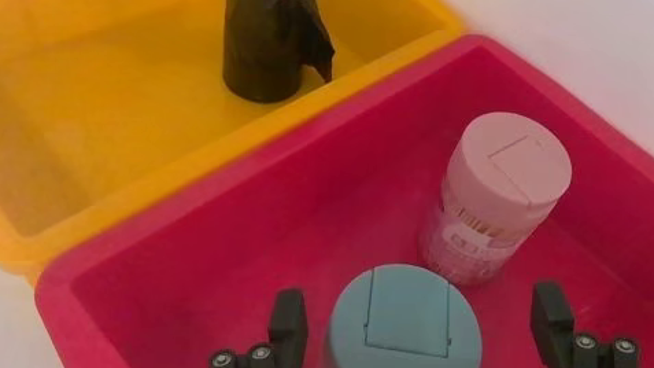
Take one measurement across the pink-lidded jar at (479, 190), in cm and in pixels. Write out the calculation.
Actual span ~ 4.5 cm
Endpoints: (447, 167), (533, 230)
Span in the image = sqrt((533 - 447)**2 + (230 - 167)**2) = 107 px
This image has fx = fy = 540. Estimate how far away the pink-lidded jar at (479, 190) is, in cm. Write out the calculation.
Depth = focal length * actual span / span in the image = 540 * 4.5 / 107 = 22.7 cm
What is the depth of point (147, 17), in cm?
32.9
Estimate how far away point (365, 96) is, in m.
0.243
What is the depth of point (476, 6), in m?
0.301
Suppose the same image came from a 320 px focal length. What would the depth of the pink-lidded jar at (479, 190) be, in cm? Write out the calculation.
Depth = focal length * actual span / span in the image = 320 * 4.5 / 107 = 13.5 cm
